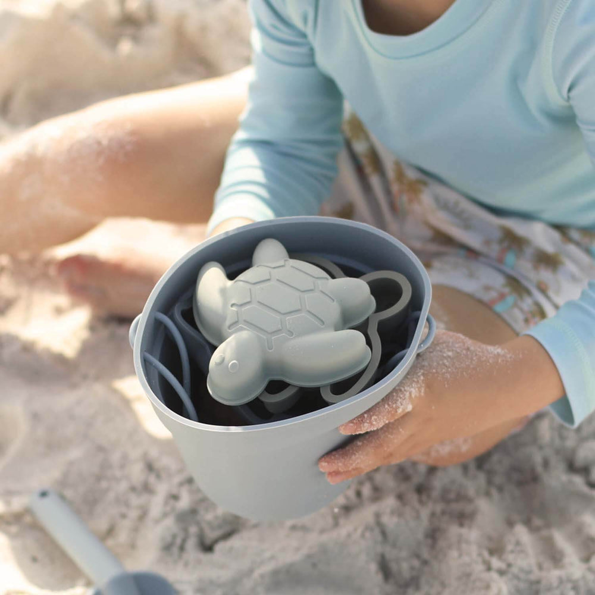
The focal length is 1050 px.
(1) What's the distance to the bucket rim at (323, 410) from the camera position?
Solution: It's roughly 567 mm from the lens.
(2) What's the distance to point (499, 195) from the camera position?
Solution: It's roughly 798 mm from the lens.
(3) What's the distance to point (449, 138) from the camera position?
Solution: It's roughly 774 mm from the lens.
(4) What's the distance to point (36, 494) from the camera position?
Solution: It's roughly 790 mm from the lens.
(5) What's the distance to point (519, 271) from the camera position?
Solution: It's roughly 822 mm from the lens.
